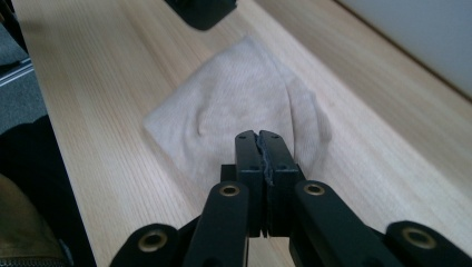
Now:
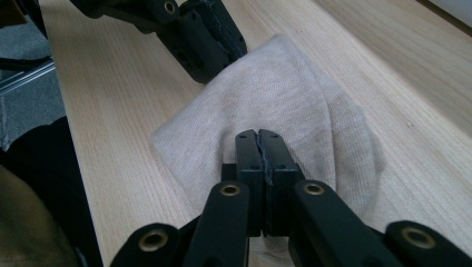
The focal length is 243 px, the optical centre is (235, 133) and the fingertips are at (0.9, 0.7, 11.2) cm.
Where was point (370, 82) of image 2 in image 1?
[303, 72]
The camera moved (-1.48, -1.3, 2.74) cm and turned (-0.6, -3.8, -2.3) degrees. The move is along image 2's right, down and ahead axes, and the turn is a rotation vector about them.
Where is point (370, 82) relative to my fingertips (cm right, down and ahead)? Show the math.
Match in image 1: (303, 72)
Lens distortion: small
Without the rotation = (303, 72) rotated by (0.6, 3.8, 2.3) degrees = (323, 71)
Disparity in x = 323 - 370 = -47 px
Pixels from centre = 323 - 235 = 88 px
Depth = (focal length * move right - pixels from centre * move ahead) / disparity = (243 * (-1.48) - 88 * 2.74) / (-47) = (-359.64 - 241.12) / (-47) = -600.76 / (-47) = 12.8 cm
Right of the camera = (x - centre x) * depth / focal length = (370 - 235) * 12.8 / 243 = 7.1 cm
Down from the camera = (y - centre y) * depth / focal length = (82 - 133) * 12.8 / 243 = -2.7 cm
From the fingertips = (right, down, depth) - fingertips = (7.1, -2.7, 12.8) - (0.9, 0.7, 11.2) = (6.2, -3.4, 1.6) cm
Would closing now pinch that exact spot? no
